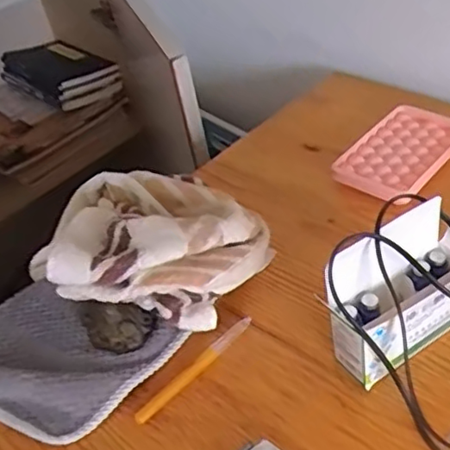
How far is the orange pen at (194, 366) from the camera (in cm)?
52.5
